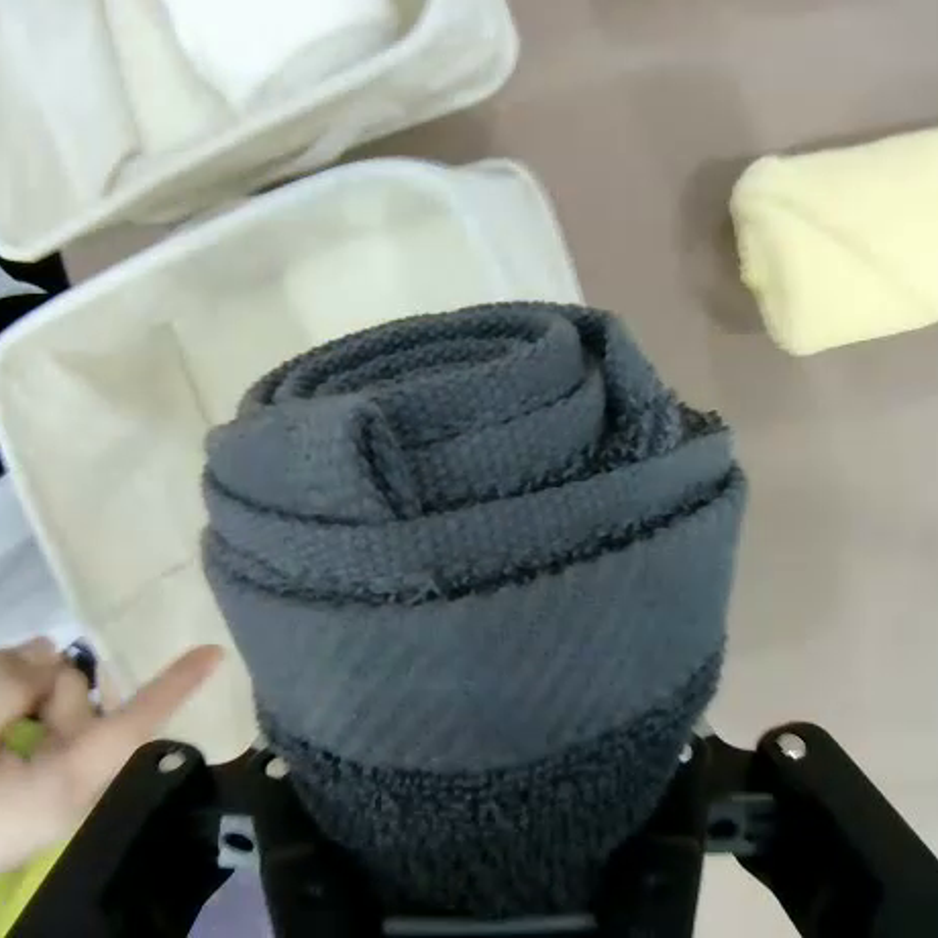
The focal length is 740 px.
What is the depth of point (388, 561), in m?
0.073
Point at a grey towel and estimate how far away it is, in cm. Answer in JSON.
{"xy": [472, 535], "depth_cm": 7.3}
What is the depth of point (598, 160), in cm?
30.8
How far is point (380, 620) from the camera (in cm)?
7.4
